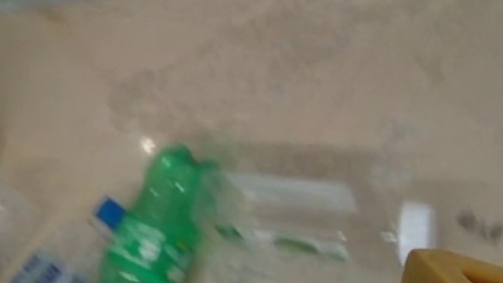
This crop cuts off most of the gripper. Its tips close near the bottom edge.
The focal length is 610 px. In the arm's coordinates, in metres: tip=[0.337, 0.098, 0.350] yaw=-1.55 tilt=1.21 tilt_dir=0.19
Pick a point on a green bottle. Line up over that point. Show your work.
Green bottle: pixel (149, 240)
Where the gripper would land: below the picture
Error right in the picture: about -0.161 m
Error up in the picture: about 0.146 m
Picture right, in the arm's axes = (cos(yaw), sin(yaw)) = (cos(-1.55), sin(-1.55)) = (0.021, -1.000)
Picture up, in the arm's axes = (-sin(yaw), cos(yaw)) = (1.000, 0.021)
Move = error right * picture right + error up * picture up = -0.161 * (0.021, -1.000) + 0.146 * (1.000, 0.021) = (0.143, 0.164) m
New position = tip + move = (0.337, 0.098) + (0.143, 0.164) = (0.480, 0.262) m
Length of the move = sqrt(0.143^2 + 0.164^2) = 0.218 m
Lined up to begin with (within 0.02 m)? 0.218 >= 0.02, so no
